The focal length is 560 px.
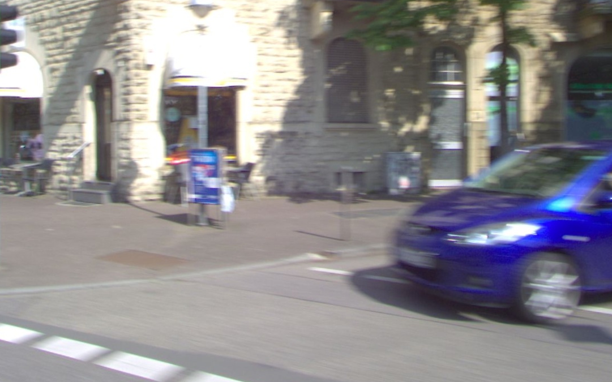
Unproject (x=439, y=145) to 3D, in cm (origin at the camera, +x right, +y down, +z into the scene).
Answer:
(342, -113, 1456)

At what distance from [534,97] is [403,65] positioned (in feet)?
12.5

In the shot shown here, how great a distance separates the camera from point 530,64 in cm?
1490

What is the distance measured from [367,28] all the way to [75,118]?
23.7 feet

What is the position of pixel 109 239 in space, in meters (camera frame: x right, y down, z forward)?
(-2.90, 0.68, 8.07)

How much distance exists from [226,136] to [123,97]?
396 cm

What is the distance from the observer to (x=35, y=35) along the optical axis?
1303cm

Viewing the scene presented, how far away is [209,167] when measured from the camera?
900cm

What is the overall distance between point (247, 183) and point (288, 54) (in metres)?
3.04

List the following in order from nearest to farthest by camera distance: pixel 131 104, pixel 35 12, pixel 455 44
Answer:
pixel 131 104, pixel 35 12, pixel 455 44

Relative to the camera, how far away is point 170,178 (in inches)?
459

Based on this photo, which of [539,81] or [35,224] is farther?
[539,81]

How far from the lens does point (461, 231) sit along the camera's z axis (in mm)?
4757

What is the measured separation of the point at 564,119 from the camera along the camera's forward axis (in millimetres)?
15247

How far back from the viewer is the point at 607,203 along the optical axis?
191 inches

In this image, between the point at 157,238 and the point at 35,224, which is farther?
the point at 35,224

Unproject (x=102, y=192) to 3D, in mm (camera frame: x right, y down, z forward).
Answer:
(-4255, 42, 11334)

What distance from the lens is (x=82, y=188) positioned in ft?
38.8

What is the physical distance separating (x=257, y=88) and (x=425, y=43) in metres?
4.58

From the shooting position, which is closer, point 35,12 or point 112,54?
point 112,54

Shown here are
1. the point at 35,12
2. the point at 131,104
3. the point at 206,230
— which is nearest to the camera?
the point at 206,230

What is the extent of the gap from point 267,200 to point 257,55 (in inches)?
125

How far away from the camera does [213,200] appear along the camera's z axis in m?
9.02
